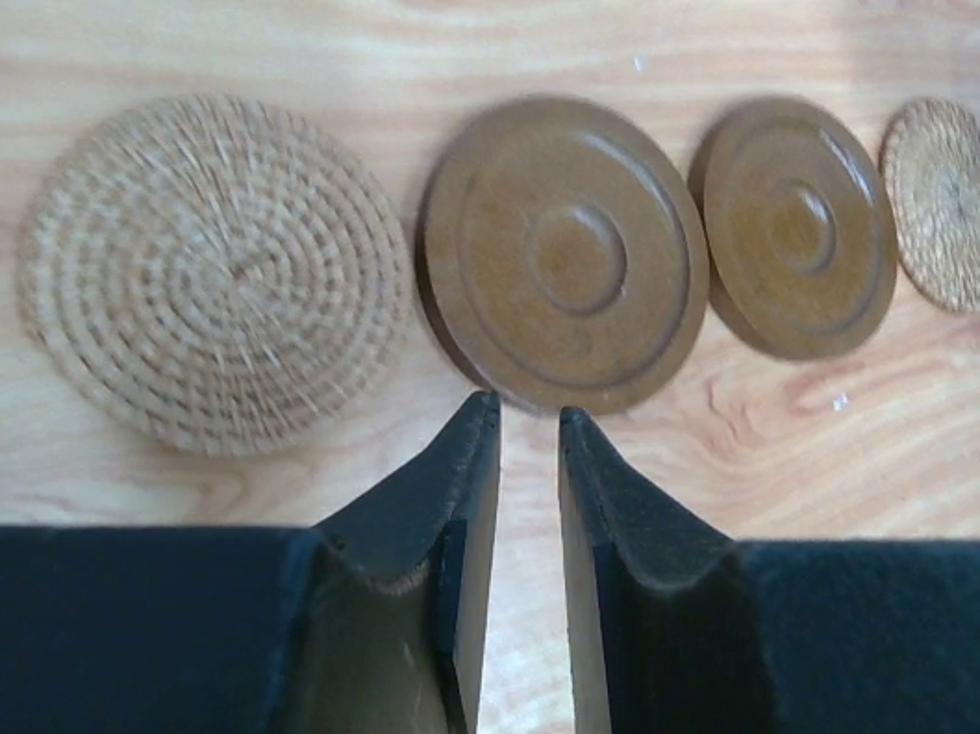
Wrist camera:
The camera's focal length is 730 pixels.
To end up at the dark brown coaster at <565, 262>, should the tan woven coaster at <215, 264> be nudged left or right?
right
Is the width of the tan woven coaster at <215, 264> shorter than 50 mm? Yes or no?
no
